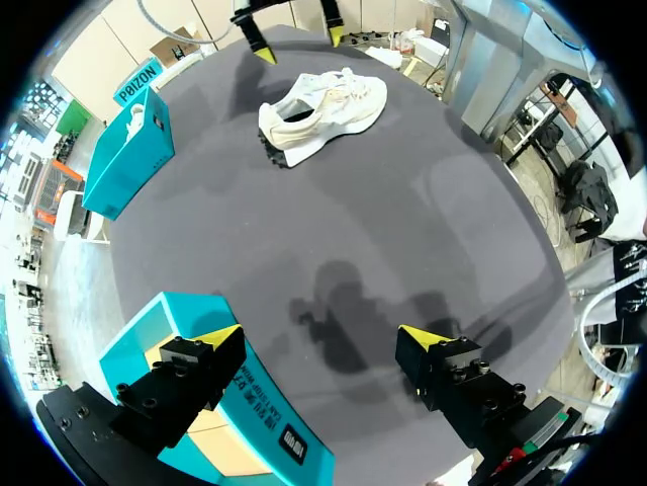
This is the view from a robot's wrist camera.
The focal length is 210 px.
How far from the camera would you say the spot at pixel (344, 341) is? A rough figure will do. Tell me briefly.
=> 30cm or so.
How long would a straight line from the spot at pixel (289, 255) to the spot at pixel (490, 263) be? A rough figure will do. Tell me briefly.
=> Looks like 36cm.
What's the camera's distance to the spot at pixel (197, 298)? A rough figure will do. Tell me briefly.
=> 26cm from the camera.
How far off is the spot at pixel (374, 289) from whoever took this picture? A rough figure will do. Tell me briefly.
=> I'd say 31cm.
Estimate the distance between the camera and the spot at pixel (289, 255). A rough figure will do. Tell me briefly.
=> The spot at pixel (289, 255) sits about 34cm away.
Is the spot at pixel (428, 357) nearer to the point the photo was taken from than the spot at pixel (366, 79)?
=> Yes.
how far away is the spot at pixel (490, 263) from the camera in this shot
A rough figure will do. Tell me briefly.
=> 29cm or so.
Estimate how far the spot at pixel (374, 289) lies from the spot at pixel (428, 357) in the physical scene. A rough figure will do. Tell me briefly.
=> Just about 24cm.
